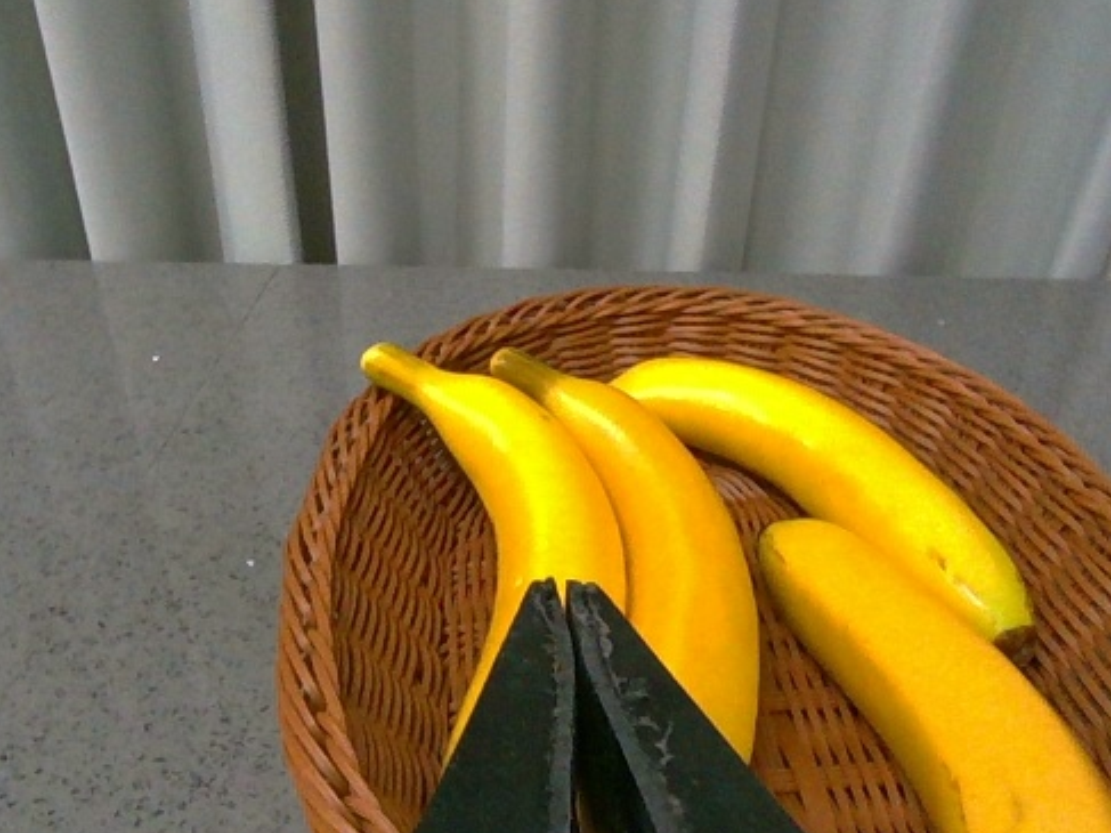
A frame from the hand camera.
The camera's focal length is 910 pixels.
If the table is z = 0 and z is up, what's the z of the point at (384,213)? 0.030m
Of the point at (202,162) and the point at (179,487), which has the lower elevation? The point at (179,487)
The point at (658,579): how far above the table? 0.051m
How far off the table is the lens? 0.236m
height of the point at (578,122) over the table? 0.092m
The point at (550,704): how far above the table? 0.176m
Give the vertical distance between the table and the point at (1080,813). 0.055m
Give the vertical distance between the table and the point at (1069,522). 0.057m
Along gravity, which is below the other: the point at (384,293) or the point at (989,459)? The point at (384,293)
